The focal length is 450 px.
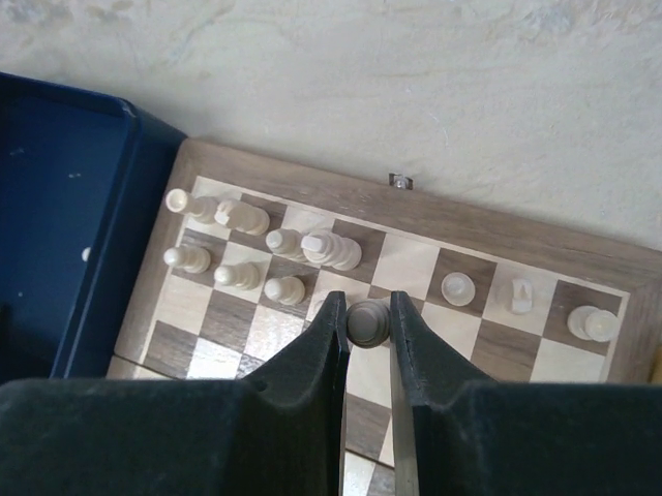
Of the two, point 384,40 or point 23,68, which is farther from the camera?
point 23,68

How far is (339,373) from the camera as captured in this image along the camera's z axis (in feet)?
0.29

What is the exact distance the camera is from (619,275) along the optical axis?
0.677 feet

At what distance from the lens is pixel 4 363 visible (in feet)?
1.05

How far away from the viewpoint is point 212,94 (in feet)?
1.05

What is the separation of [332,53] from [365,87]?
3.4cm

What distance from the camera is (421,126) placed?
27.2 centimetres

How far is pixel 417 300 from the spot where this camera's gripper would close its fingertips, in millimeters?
94

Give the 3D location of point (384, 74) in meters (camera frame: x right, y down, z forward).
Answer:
(0.034, -0.109, 0.283)

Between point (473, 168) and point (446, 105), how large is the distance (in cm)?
4.3

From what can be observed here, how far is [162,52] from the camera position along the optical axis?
339mm

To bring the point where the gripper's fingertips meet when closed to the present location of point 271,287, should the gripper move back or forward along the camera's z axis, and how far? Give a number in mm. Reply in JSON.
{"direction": "forward", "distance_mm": 84}

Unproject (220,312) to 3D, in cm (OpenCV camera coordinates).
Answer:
(-6.4, 3.8, 27.1)

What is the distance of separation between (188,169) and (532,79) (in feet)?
0.71

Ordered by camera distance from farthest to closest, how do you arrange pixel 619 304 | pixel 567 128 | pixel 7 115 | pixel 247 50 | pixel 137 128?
pixel 7 115, pixel 247 50, pixel 137 128, pixel 567 128, pixel 619 304

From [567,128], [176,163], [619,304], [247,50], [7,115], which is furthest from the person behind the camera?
[7,115]

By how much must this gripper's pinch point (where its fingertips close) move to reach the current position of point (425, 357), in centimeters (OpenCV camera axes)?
(0.6, 0.4, -6.1)

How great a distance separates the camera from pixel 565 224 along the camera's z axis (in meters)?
0.24

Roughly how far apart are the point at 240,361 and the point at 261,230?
0.08 meters

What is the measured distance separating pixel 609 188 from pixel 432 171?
0.325 ft

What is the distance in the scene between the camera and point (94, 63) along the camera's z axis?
358mm

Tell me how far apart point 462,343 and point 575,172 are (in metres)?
0.12

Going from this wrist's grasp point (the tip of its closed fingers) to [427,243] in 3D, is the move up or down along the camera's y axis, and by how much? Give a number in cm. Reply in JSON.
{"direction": "up", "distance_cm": 2.0}

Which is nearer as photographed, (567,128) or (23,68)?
(567,128)

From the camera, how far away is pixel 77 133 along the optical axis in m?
0.35

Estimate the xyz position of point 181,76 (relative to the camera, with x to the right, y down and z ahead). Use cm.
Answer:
(-10.5, -12.2, 33.2)

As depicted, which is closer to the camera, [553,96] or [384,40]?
[553,96]
